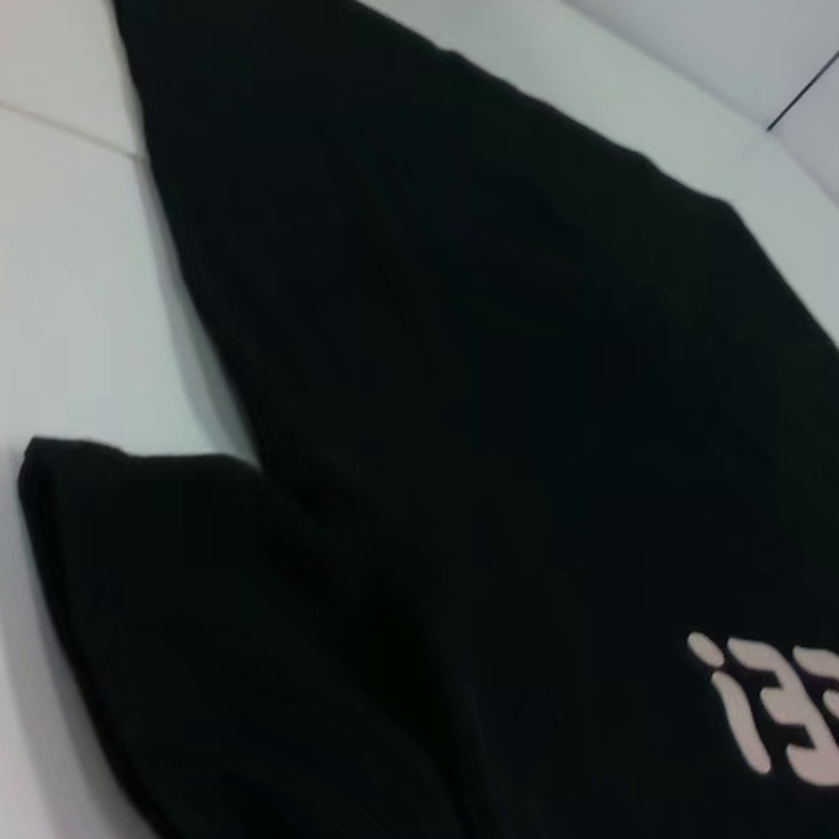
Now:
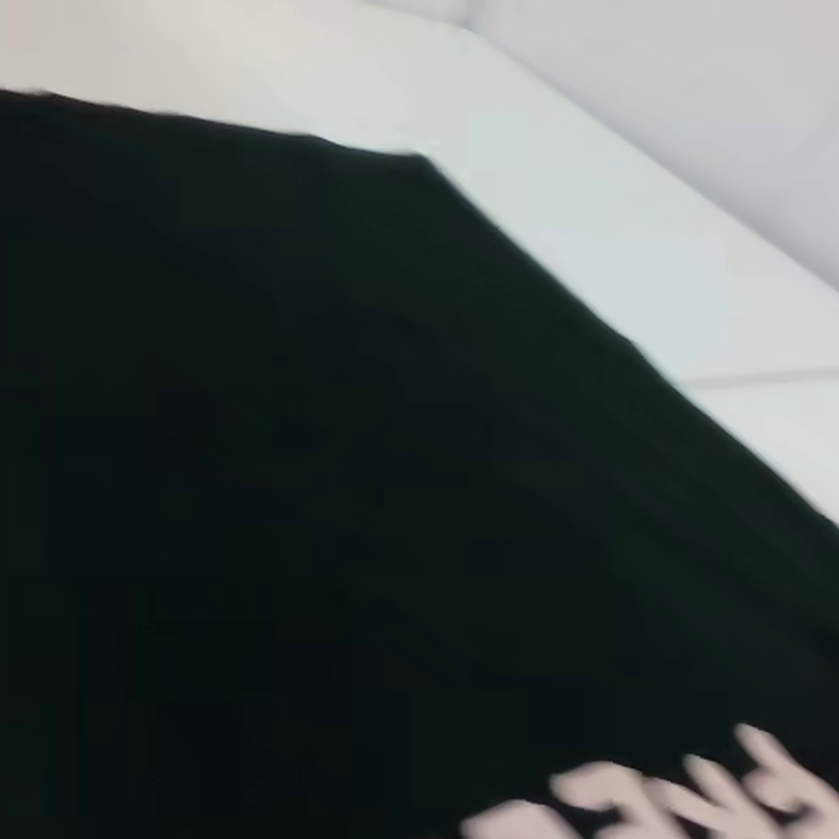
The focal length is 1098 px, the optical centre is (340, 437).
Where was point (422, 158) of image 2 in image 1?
[727, 204]
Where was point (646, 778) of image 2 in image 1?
out of view
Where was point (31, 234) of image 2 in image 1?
[447, 143]
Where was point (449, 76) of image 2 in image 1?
[750, 159]
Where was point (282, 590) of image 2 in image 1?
[610, 441]
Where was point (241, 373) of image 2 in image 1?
[585, 295]
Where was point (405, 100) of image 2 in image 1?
[714, 162]
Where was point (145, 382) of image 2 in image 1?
[521, 271]
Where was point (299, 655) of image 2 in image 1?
[620, 484]
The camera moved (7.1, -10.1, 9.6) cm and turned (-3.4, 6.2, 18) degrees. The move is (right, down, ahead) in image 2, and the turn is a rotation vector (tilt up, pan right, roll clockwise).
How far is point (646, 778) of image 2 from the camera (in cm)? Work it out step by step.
Match in image 1: out of view, so can't triangulate
Depth by eye ≈ 35.7 cm
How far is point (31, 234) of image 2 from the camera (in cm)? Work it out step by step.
Match in image 1: (447, 143)
Lens distortion: small
With the camera's turn undone = (447, 143) rotated by (3.4, -6.2, -18) degrees = (223, 72)
Parallax in x = 223 − 31 = 192 px
Pixels from centre = 223 − 340 = -117 px
Depth = (focal length × move right − pixels from centre × move ahead) / parallax = (1098 × 7.1 − (-117) × 9.6) / 192 = (7795.8 − (-1123.2)) / 192 = 8919 / 192 = 46.5 cm
